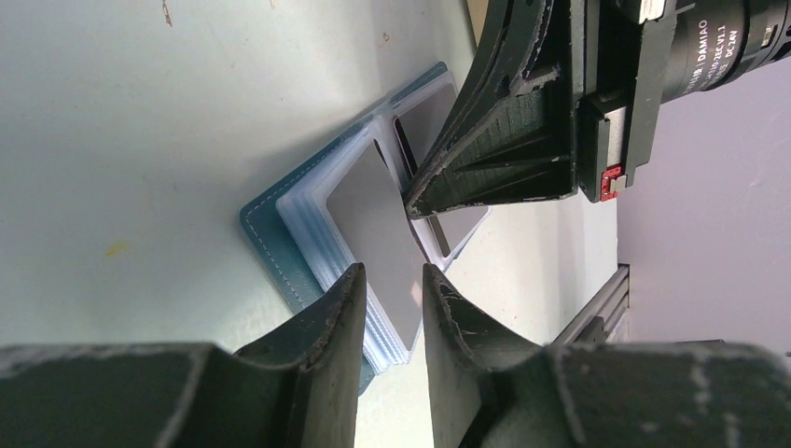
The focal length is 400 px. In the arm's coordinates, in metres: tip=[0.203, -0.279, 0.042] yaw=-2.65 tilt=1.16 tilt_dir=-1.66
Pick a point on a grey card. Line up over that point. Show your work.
Grey card: pixel (364, 201)
Where the gripper would land: (326, 267)
Gap right in the picture ≈ 0.007 m
Gap up in the picture ≈ 0.028 m
Picture right, in the arm's axes = (cos(yaw), sin(yaw)) = (cos(-2.65), sin(-2.65)) = (-0.882, -0.472)
Picture up, in the arm's axes = (-sin(yaw), cos(yaw)) = (0.472, -0.882)
Move = gap right · picture right + gap up · picture up = 0.007 · (-0.882, -0.472) + 0.028 · (0.472, -0.882) = (0.007, -0.028) m
Target = tip + move = (0.203, -0.279) + (0.007, -0.028) = (0.210, -0.307) m
Distance to move = √(0.007² + (-0.028)²) = 0.029 m
Lined up before moving (within 0.02 m)? 0.029 ≥ 0.02, so no
